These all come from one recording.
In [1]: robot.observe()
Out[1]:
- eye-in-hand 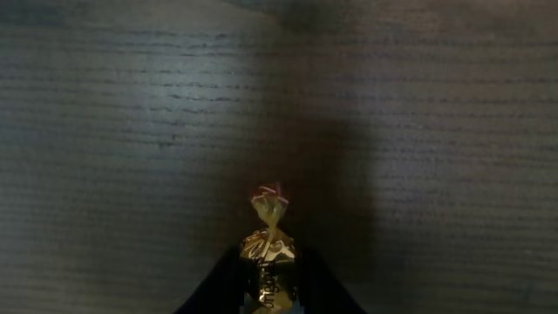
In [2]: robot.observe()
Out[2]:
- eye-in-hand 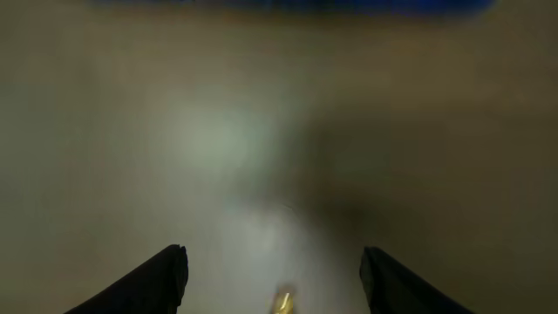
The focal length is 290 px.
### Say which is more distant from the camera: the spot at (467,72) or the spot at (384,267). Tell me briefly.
The spot at (467,72), by depth.

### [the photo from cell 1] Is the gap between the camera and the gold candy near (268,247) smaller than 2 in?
no

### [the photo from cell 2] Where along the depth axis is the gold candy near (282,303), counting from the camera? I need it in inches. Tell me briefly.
Approximately 8.8 in.

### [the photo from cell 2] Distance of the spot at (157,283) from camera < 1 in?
no

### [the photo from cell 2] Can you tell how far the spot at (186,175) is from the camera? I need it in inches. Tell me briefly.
Roughly 9.0 in from the viewpoint.

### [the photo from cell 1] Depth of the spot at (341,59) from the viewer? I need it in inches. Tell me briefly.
I'd estimate 3.3 in.

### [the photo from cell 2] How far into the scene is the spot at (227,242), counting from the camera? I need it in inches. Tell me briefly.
It's 8.9 in away.

